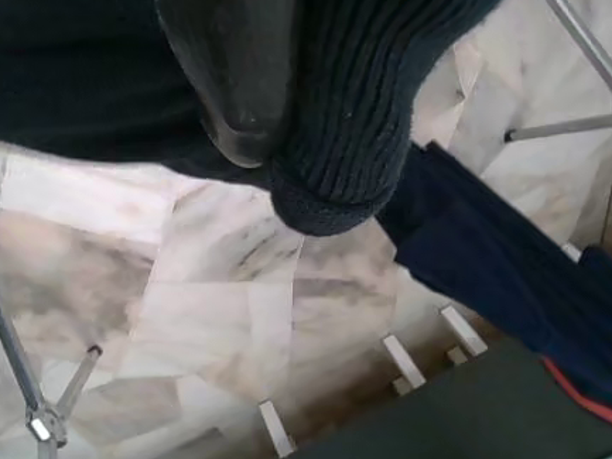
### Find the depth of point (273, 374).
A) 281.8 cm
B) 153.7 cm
B

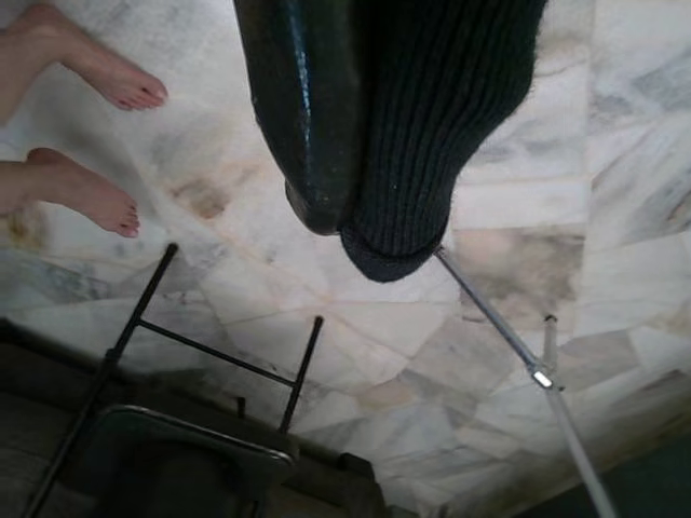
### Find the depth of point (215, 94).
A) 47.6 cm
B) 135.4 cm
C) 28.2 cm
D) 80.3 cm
D

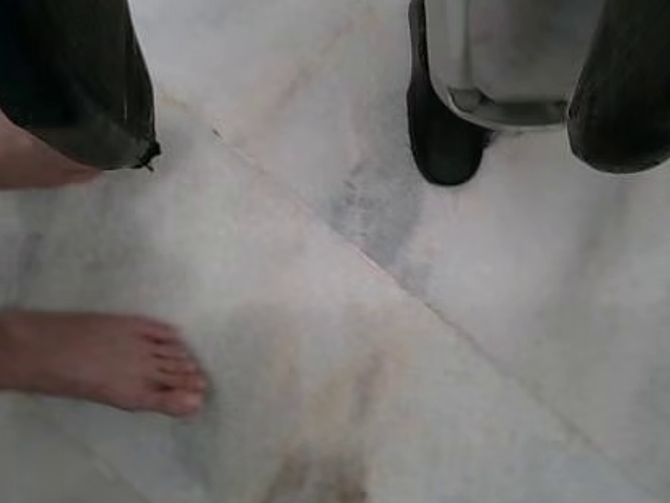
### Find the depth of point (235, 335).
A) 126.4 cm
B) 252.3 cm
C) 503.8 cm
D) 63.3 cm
D

